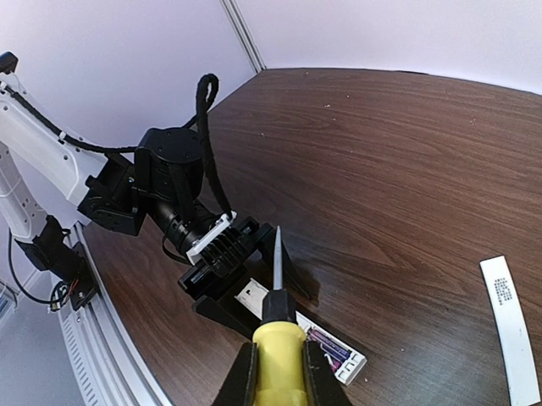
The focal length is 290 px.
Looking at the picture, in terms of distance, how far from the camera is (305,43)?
0.71 meters

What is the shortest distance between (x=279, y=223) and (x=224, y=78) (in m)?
0.64

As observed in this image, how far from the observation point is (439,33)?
0.45 meters

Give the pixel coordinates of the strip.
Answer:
(512,326)

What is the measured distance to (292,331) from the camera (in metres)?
0.09

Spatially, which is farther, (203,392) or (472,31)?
(472,31)

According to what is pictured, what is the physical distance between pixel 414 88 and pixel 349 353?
0.49m

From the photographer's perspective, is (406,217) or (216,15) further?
(216,15)

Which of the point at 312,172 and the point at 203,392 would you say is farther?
the point at 312,172

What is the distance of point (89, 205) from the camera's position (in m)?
0.27

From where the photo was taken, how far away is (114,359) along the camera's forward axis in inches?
12.43

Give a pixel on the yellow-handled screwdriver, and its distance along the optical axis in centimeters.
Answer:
(279,334), 8.7 centimeters

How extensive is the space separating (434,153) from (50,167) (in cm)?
48.5

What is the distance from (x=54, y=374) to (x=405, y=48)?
3.088 ft

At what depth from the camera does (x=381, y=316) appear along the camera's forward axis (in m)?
0.25

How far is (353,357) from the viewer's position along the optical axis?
0.21 m

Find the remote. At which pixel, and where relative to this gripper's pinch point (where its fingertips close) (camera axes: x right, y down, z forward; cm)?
(254, 298), offset (-2.3, 4.7, 19.7)

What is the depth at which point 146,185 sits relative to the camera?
10.69 inches

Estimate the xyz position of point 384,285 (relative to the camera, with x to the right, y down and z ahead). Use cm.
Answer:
(11.1, 8.6, 27.0)

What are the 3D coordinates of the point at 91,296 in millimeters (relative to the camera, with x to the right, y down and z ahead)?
(-326, 169, 418)
